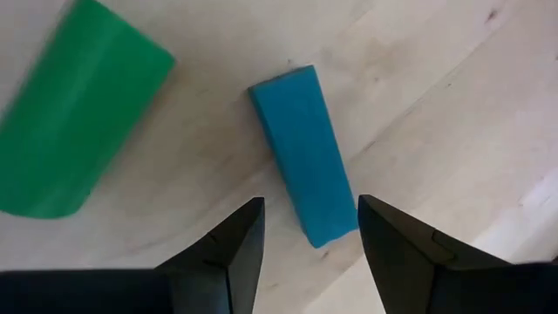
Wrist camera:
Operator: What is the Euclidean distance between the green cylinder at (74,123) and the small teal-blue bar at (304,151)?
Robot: 0.07 meters
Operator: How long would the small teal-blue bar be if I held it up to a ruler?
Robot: 0.07 meters
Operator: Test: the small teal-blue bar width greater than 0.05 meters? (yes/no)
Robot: no
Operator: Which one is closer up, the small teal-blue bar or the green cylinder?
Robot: the green cylinder
